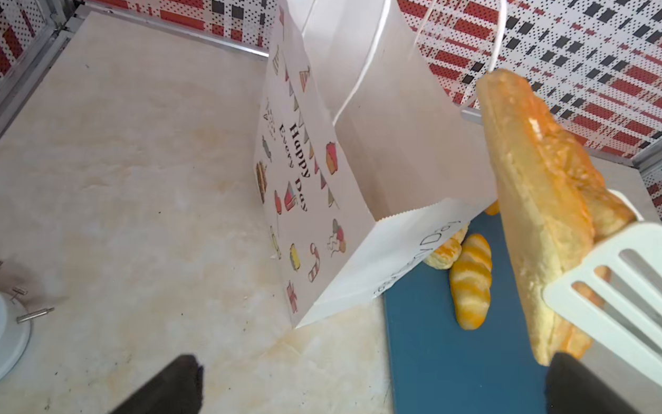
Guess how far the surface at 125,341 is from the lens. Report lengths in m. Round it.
0.40
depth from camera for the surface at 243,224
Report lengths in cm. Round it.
47
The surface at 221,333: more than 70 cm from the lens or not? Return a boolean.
false
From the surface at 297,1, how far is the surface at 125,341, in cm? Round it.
35
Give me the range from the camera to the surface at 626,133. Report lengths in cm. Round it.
72
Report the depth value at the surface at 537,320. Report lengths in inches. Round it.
6
